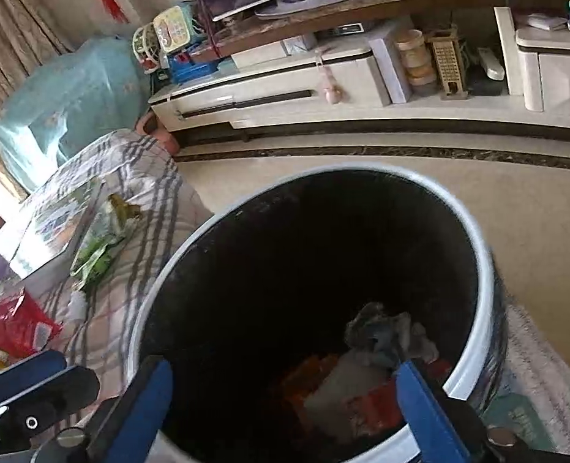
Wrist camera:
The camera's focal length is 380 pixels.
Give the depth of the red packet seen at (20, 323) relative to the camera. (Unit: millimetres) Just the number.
260

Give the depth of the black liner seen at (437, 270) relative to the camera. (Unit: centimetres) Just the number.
21.5

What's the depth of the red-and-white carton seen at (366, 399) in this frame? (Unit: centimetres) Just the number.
23.1

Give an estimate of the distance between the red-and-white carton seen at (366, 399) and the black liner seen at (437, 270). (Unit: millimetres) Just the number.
98

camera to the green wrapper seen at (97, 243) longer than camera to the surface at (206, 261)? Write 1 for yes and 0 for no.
1

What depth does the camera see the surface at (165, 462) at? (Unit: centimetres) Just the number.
15.7

